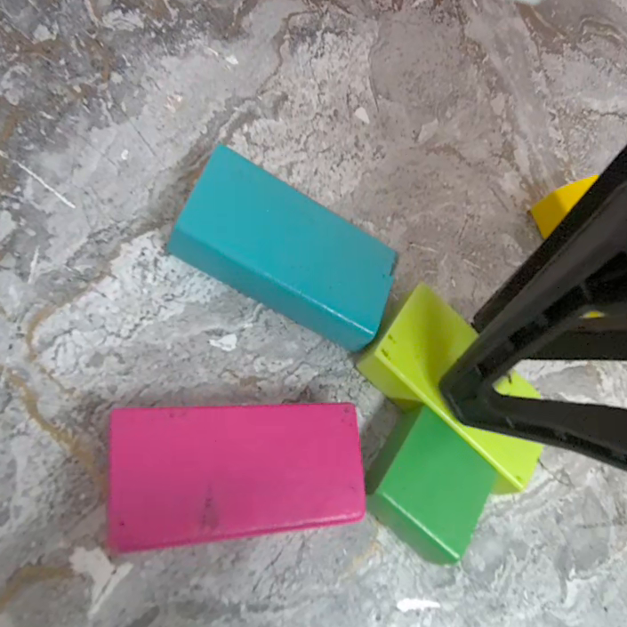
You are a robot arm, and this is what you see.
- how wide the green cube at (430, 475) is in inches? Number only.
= 1.3
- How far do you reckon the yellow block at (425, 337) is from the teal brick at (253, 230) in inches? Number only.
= 2.2
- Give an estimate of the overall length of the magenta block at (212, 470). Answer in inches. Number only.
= 2.3
